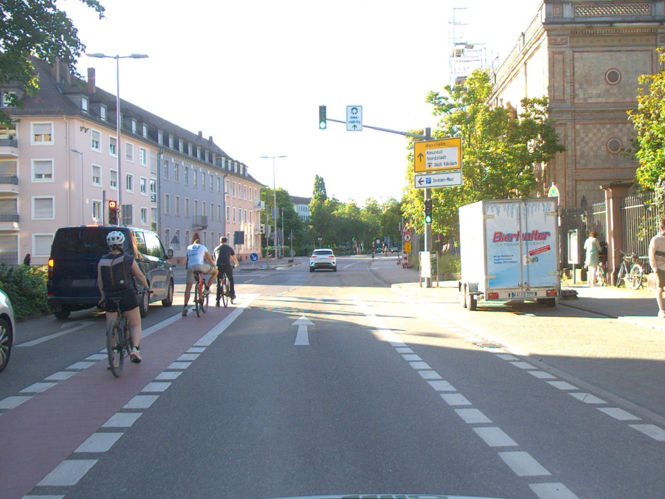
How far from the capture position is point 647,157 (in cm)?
2020

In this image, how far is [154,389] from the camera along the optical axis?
24.8 feet

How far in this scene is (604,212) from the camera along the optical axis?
2214 centimetres

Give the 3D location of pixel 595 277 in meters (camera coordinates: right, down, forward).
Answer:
(8.58, 0.88, 21.53)

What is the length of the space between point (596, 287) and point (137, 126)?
52.7 meters

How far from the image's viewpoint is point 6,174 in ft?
168

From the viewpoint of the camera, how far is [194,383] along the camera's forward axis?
312 inches

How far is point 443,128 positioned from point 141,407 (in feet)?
78.3

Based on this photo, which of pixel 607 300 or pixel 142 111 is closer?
pixel 607 300

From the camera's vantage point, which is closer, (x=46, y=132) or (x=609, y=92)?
(x=609, y=92)

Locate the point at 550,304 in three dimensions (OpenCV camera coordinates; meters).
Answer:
(5.13, 1.24, 15.62)

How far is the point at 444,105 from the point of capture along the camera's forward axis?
91.4ft

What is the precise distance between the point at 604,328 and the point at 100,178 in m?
49.5

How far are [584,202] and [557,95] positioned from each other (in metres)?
4.24

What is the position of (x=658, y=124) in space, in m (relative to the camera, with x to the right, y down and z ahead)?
(11.21, -4.11, 22.62)

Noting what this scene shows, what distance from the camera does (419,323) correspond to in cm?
1456

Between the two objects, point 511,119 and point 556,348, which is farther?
point 511,119

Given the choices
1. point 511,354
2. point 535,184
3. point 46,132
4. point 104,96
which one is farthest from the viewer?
point 104,96

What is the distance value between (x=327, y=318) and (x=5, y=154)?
139 feet

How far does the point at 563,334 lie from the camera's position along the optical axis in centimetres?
1198

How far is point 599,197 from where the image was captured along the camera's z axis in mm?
26476

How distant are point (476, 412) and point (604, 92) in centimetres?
2337

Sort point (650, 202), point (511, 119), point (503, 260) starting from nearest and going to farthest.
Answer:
point (503, 260)
point (650, 202)
point (511, 119)
